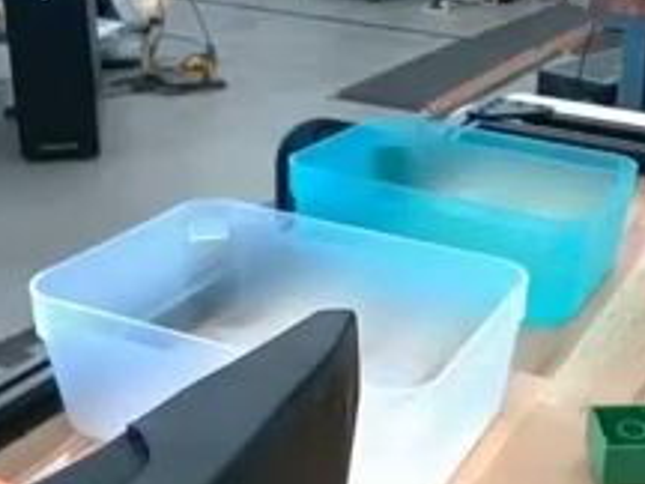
Query: does the spot at (482, 10) sit further than 3 m away from the lens
Result: yep
Query: Estimate how far from the lens the spot at (562, 19) is. Measure in metres.
Result: Roughly 4.46 m from the viewpoint.
Query: How much more distant than the spot at (144, 76) is the spot at (267, 22)? Measure in metres.
Result: 0.87 m.
Query: Where along the depth axis is the spot at (586, 389), counting from the camera? Measure in metres.
Result: Maybe 0.45 m.
Query: Give the depth of the spot at (416, 467) relative to the camera. Measure in metres.
Result: Depth: 0.36 m.
Query: depth from camera for the spot at (28, 4)
Measure in metres.
Result: It's about 3.09 m away.
